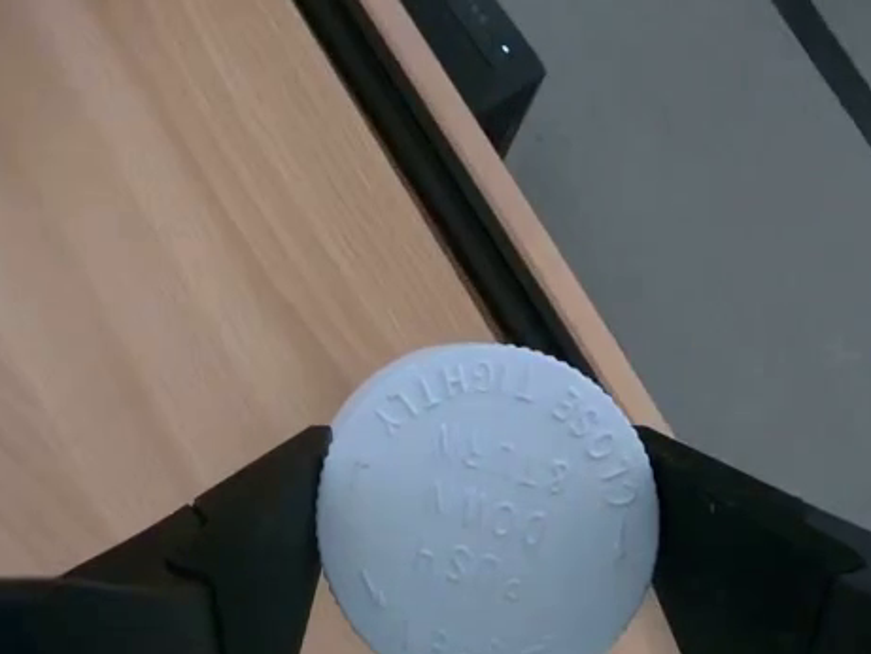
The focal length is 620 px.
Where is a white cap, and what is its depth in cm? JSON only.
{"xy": [488, 499], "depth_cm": 8.4}
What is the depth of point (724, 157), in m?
1.128
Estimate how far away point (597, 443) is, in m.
0.086
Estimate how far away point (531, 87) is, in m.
0.675
